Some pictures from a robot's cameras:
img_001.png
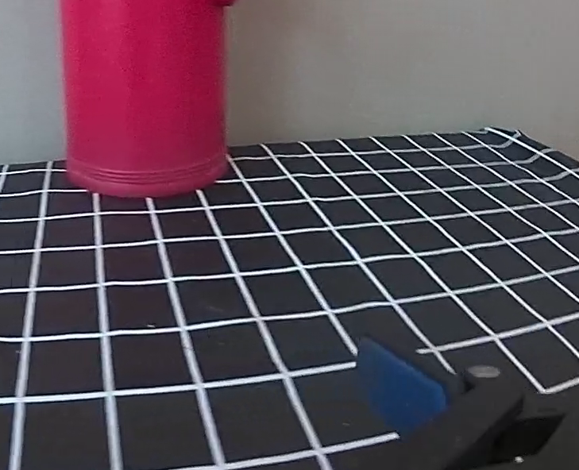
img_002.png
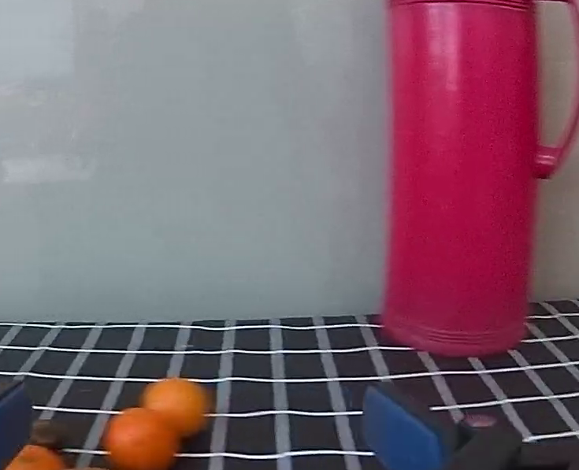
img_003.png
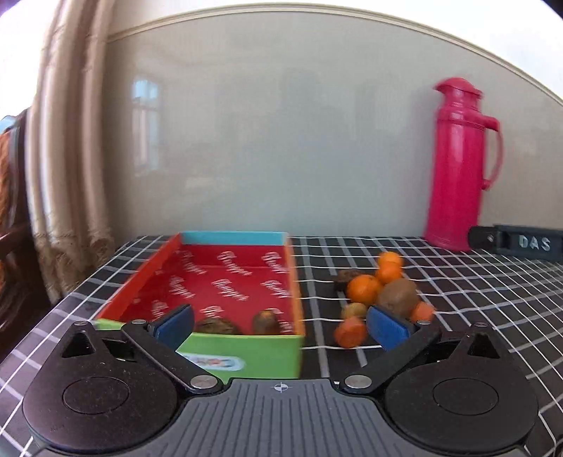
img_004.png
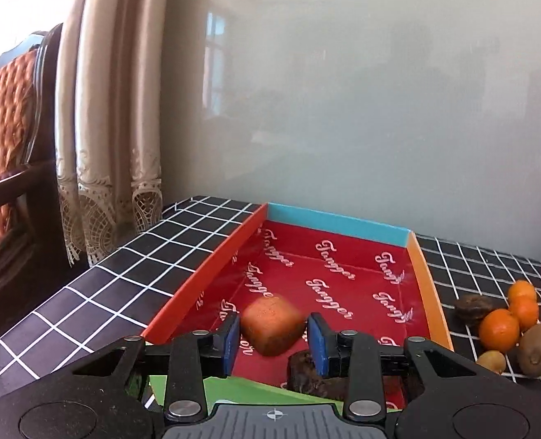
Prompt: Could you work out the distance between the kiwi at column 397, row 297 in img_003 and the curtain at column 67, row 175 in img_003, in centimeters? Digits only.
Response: 66.9

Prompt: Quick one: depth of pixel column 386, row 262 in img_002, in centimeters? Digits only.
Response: 51.4

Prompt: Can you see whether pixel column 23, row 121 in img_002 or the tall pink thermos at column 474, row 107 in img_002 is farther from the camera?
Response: pixel column 23, row 121 in img_002

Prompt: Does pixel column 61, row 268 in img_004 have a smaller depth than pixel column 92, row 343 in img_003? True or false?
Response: false

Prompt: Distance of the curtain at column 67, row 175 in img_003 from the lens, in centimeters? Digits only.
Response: 43.4

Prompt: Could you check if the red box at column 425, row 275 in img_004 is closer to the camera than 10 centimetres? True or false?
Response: false

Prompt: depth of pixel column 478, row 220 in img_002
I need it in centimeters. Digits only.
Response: 44.2

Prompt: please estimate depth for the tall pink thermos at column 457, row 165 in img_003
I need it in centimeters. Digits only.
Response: 44.6

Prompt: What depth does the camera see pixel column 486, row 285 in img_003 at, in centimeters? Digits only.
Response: 34.1

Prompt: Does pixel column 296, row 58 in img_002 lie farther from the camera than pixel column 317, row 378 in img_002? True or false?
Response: true

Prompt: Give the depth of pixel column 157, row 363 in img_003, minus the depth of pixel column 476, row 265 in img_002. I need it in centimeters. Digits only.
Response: -38.2

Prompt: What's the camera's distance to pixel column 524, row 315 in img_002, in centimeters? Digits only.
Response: 47.7

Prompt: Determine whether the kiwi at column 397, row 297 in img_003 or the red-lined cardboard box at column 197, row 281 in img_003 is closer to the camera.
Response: kiwi

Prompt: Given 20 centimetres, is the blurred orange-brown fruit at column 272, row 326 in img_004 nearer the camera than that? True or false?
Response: true

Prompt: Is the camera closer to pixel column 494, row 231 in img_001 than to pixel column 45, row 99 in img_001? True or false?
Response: true

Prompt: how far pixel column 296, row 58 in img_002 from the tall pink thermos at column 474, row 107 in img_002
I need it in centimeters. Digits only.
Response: 17.5

